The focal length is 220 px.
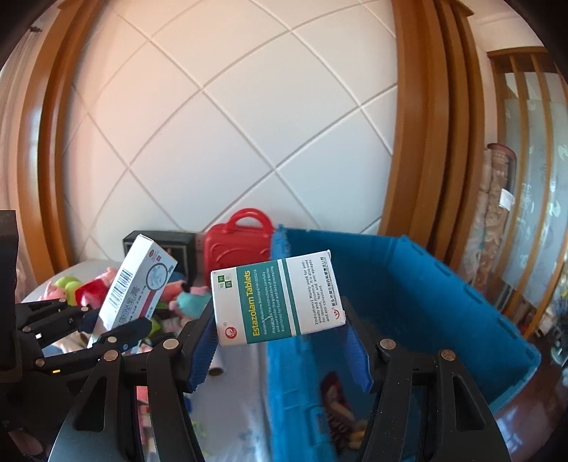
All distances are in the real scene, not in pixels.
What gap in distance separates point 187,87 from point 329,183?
663 mm

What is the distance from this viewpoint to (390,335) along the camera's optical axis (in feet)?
1.85

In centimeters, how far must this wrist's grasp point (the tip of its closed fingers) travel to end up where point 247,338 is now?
4.6

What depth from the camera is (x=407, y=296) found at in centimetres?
53.2

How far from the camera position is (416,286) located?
0.50 metres

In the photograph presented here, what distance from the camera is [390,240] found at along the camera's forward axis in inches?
24.31

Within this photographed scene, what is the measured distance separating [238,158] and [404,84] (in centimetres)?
69.2

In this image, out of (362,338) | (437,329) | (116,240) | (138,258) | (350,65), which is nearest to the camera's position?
(362,338)

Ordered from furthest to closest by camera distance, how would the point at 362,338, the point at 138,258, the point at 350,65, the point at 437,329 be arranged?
the point at 350,65
the point at 437,329
the point at 138,258
the point at 362,338

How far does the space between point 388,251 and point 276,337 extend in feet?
2.10

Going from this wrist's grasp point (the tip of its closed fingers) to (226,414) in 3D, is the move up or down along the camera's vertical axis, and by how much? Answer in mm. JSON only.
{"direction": "down", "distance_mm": 323}

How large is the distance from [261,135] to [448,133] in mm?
722

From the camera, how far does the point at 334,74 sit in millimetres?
628

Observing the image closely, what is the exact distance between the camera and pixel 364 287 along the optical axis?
25.85 inches

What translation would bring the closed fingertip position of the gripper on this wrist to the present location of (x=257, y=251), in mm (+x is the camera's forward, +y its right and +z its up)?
(546, -69, 11)

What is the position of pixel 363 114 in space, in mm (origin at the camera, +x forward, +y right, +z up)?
(693, 321, 491)

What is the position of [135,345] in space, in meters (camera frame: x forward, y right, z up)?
(0.122, -0.106, -0.075)

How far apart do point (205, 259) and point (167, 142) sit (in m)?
0.47

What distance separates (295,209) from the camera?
0.82 m

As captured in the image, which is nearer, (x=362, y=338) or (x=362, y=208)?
(x=362, y=338)

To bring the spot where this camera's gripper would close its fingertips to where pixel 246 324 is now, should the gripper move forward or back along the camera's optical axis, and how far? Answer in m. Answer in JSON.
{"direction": "back", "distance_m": 0.041}

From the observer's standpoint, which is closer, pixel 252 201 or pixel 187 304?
pixel 187 304

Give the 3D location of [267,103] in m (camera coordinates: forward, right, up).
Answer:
(0.665, -0.045, 0.494)

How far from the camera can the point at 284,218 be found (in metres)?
0.83

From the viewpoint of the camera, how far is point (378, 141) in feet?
2.41

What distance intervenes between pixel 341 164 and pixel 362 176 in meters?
0.10

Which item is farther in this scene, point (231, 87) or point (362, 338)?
point (231, 87)
